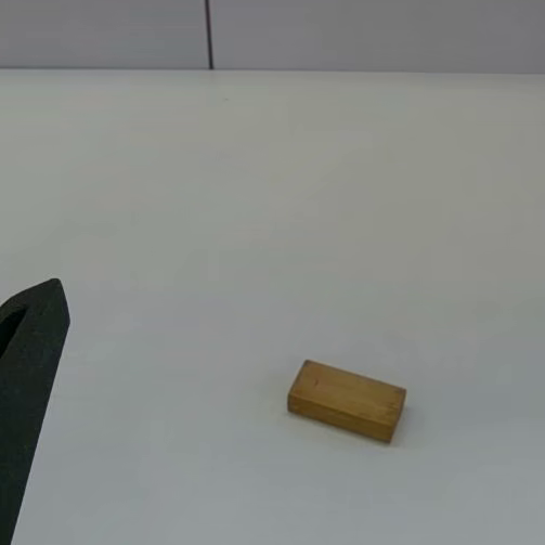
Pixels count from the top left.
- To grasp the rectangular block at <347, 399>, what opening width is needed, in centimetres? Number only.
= 3.0
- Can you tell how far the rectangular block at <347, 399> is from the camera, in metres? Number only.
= 0.355
